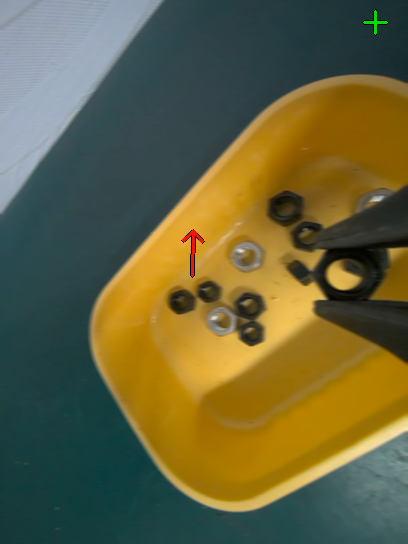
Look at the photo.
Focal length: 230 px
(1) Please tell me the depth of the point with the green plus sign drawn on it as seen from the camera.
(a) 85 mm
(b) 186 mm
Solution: (b)
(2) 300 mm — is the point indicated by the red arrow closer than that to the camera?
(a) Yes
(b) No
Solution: (a)
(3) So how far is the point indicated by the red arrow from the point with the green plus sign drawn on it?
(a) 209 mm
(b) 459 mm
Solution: (a)
